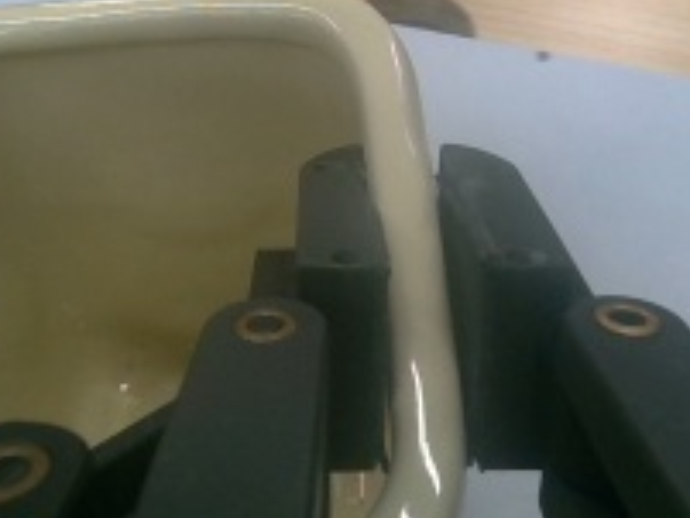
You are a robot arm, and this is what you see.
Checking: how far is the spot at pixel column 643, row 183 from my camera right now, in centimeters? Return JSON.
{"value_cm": 21.3}
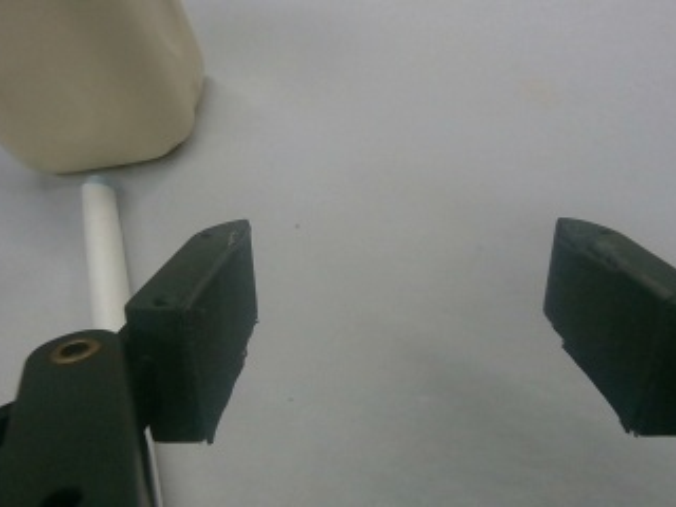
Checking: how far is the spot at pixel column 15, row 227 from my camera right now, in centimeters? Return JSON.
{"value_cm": 20.8}
